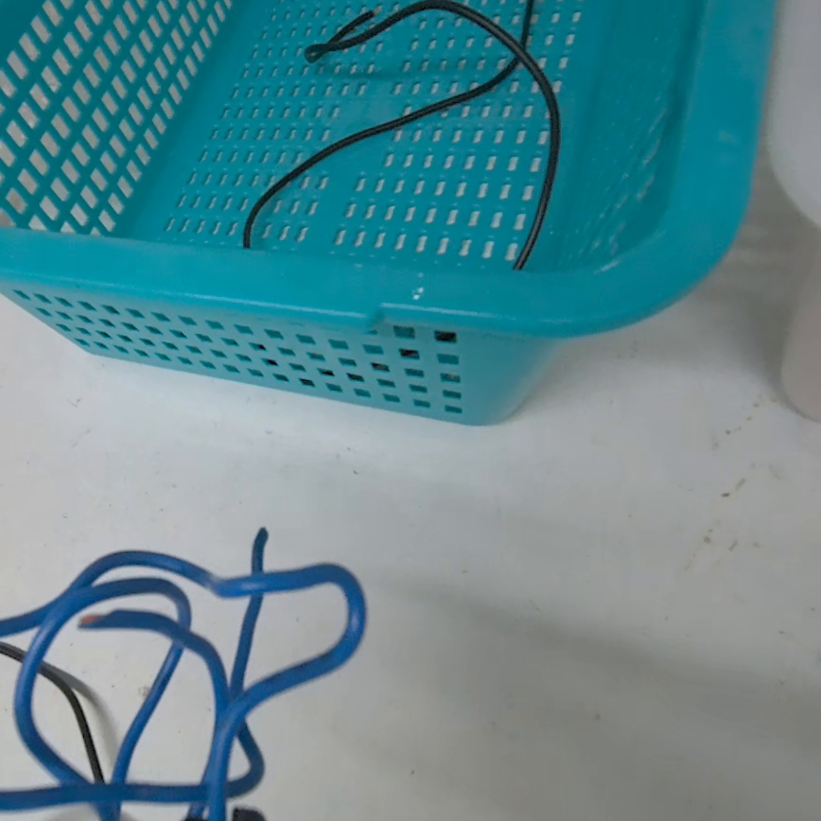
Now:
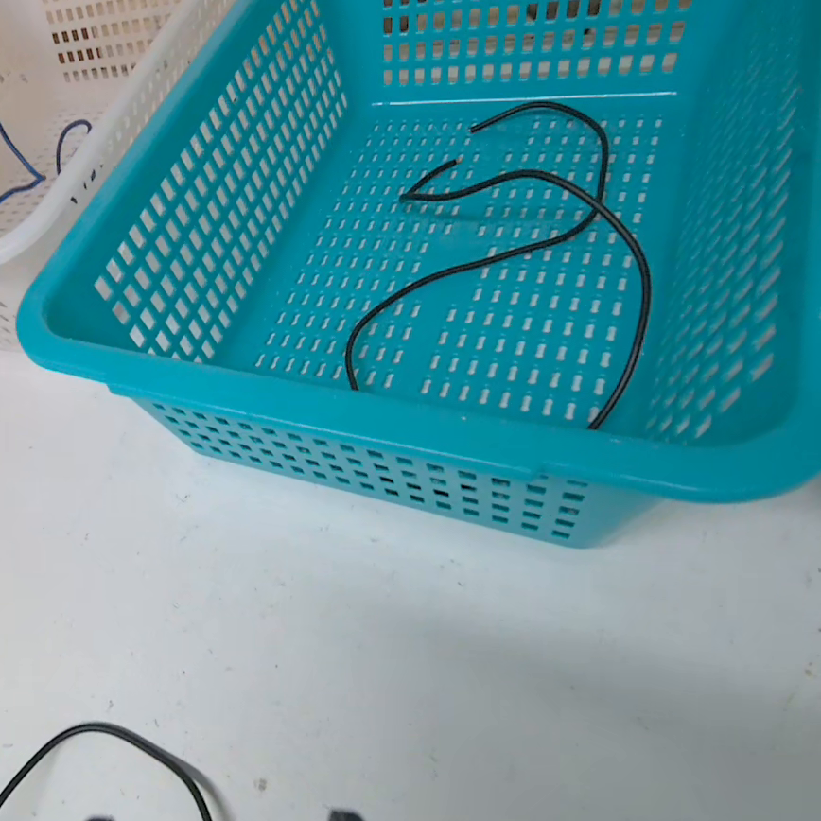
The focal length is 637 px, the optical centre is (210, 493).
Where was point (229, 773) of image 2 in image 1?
[113, 683]
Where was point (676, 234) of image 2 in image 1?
[601, 74]
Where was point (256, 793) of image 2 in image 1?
[139, 701]
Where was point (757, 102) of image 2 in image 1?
out of view
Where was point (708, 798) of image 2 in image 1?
[594, 676]
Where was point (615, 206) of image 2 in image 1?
[539, 51]
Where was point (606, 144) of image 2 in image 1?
out of view
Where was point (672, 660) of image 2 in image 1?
[568, 536]
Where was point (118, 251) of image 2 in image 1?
out of view
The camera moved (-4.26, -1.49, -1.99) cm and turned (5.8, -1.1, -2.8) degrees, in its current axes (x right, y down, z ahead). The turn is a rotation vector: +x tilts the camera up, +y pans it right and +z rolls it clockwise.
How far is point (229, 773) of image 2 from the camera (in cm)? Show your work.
Same point in image 1: (113, 683)
Lens distortion: small, but non-square pixels can throw off triangulation
Estimated depth ≈ 24.7 cm
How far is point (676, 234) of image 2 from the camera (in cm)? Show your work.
Same point in image 1: (601, 74)
Lens distortion: small, but non-square pixels can throw off triangulation
Estimated depth ≈ 30.2 cm
